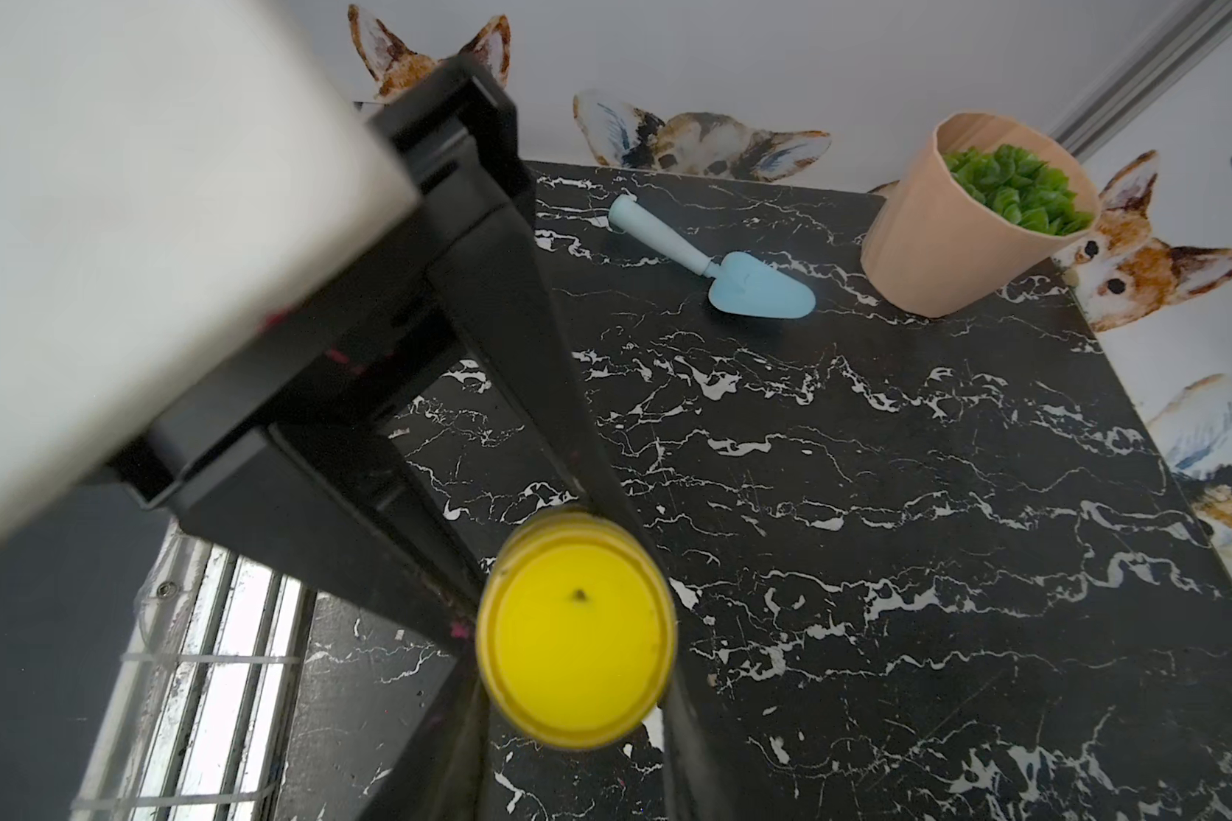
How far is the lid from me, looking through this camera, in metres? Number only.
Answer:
0.080
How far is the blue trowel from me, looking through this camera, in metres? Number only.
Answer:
0.448
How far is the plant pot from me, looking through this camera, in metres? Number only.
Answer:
0.378
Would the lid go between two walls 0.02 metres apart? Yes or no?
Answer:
no
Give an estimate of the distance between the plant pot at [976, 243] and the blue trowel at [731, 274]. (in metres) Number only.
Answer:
0.181
